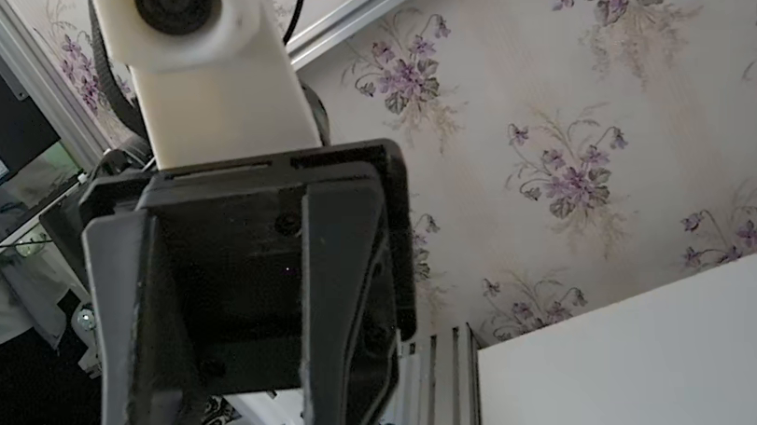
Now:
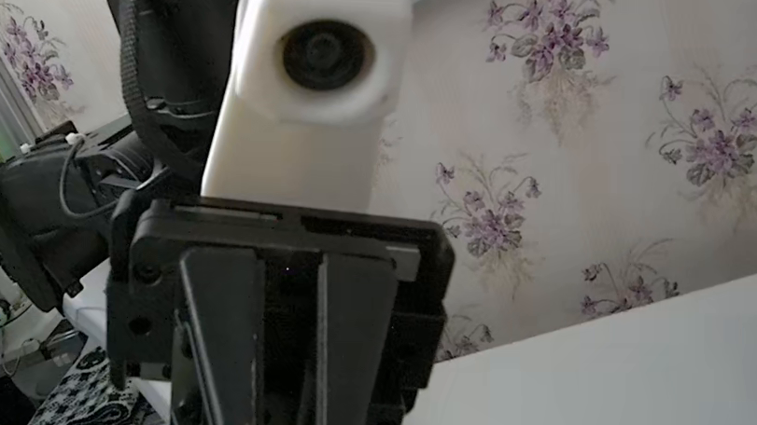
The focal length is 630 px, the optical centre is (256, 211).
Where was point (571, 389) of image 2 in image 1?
[679, 350]
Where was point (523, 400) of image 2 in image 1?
[625, 366]
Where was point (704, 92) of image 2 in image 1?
out of view
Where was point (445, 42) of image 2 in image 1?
out of view
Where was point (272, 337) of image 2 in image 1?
moved
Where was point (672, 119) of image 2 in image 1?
out of view
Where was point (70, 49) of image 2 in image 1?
hidden
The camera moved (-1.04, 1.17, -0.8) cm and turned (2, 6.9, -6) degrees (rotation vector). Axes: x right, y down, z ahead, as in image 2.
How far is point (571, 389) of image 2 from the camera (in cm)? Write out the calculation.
In image 1: (679, 350)
Lens distortion: small, but non-square pixels can throw off triangulation
Estimated depth ≈ 60.8 cm
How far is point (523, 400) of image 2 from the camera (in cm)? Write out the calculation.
In image 1: (625, 366)
Lens distortion: small, but non-square pixels can throw off triangulation
Estimated depth ≈ 62.4 cm
